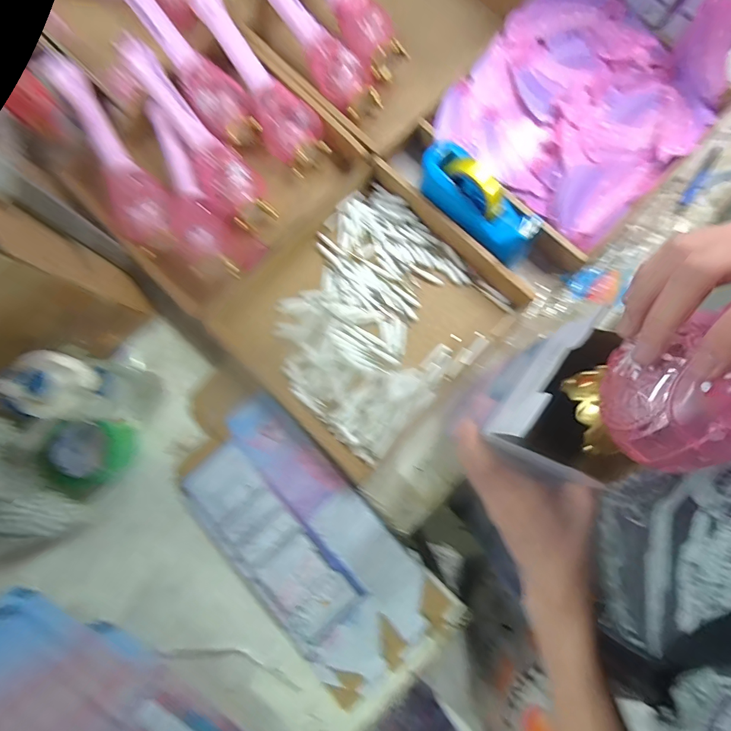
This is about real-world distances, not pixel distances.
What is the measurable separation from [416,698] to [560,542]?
78.3 cm

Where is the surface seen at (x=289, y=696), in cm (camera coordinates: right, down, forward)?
(-11.0, 47.9, 59.9)

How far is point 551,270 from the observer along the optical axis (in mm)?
684

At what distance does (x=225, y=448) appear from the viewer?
0.643 meters

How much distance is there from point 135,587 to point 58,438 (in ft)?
0.843

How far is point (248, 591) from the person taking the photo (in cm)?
62.0

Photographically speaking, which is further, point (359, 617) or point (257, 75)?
point (257, 75)

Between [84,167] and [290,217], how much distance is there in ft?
1.112

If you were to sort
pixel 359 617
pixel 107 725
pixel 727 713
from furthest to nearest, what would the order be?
pixel 359 617, pixel 107 725, pixel 727 713

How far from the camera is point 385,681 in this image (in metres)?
0.593

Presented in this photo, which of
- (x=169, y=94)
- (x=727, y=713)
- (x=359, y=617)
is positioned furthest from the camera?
(x=169, y=94)

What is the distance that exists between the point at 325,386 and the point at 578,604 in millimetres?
428

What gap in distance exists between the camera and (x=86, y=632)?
0.530m

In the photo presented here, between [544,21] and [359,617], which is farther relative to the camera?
[544,21]

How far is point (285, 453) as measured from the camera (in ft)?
2.081

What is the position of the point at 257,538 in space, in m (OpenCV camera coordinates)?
(-0.162, 0.260, 0.622)

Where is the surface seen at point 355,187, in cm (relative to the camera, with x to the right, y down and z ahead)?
(-1.7, -30.3, 70.8)

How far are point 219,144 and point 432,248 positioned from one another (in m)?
0.388

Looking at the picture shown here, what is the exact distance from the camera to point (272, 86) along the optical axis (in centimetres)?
67.3

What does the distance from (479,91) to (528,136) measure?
114 millimetres

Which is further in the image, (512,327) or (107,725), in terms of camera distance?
(512,327)

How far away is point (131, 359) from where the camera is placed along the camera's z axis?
0.682 m

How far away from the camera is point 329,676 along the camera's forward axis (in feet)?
1.945
